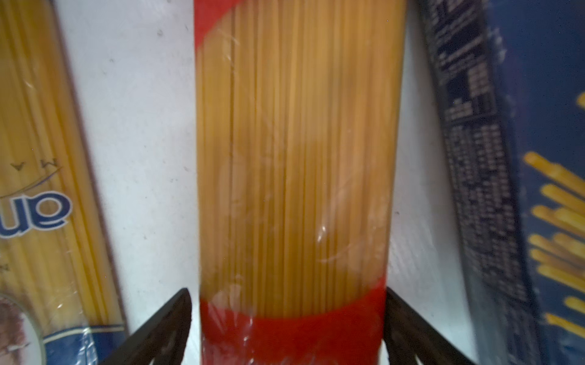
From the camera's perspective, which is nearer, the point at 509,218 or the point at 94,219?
the point at 509,218

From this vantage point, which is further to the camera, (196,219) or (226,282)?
(196,219)

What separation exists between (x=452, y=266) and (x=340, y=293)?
0.064 m

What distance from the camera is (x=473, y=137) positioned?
71 mm

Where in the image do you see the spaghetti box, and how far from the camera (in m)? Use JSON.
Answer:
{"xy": [474, 158], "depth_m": 0.073}

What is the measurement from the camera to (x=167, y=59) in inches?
4.07

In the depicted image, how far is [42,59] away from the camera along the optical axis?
10.1cm

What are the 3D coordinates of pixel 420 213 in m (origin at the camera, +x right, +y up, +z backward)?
(0.066, -0.014, -0.097)

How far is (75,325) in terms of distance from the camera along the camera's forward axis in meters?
0.103

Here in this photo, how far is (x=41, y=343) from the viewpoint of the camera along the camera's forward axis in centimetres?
9.8

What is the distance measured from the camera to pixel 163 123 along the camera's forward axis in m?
0.107

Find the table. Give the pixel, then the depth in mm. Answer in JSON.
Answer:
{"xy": [142, 126], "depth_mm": 108}

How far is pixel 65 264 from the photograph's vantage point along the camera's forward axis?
0.334 feet

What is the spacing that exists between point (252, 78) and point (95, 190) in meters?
0.110

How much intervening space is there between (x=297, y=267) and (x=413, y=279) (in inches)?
2.62

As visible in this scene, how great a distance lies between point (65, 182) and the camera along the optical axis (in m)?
0.103

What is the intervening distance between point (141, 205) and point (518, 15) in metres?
0.162

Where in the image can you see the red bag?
(294,142)

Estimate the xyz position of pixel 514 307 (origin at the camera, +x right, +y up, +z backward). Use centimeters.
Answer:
(8.1, -4.0, -7.0)

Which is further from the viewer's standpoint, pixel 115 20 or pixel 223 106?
pixel 115 20
